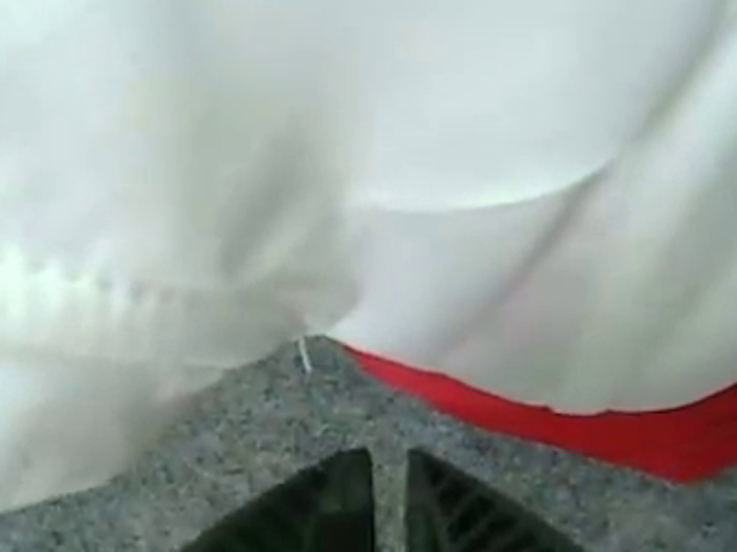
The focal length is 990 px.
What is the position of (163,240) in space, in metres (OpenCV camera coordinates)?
(-0.019, -0.003, 0.096)

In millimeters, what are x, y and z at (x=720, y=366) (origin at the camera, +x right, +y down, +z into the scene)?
(48, 12, 132)

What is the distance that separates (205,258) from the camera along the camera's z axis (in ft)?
0.326

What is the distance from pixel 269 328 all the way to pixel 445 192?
27mm

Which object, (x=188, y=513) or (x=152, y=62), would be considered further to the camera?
(x=188, y=513)

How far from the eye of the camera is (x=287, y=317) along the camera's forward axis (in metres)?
0.118

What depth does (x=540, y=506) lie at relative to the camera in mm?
205

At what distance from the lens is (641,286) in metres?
0.121

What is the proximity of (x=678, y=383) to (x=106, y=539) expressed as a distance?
14.4 cm

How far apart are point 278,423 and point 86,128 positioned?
134 millimetres

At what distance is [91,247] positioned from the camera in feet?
0.305

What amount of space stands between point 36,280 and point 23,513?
0.504 ft

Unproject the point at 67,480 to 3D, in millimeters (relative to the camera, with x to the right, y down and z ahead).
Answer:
(-31, 21, 104)

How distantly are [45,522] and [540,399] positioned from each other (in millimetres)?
140

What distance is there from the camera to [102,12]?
84mm

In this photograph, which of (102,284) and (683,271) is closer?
(102,284)

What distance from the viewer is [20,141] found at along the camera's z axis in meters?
0.088

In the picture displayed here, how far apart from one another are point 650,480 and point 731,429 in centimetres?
3.4

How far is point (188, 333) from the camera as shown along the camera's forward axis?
0.337ft

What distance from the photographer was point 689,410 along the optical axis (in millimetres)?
163

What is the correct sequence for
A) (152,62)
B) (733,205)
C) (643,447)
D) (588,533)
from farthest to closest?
(588,533)
(643,447)
(733,205)
(152,62)

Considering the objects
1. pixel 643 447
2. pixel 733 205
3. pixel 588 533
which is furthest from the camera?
pixel 588 533

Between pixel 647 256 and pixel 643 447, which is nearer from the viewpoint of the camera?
pixel 647 256
